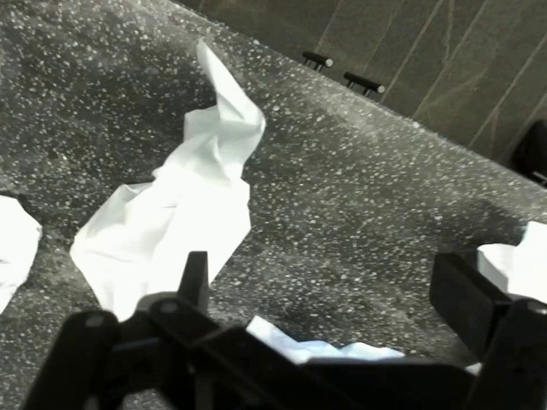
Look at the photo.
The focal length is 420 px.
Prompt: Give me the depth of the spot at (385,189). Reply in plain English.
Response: Maybe 32.1 cm.

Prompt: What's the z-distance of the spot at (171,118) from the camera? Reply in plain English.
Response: About 28.0 cm.

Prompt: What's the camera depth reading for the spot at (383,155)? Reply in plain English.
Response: It's roughly 31.0 cm from the lens.

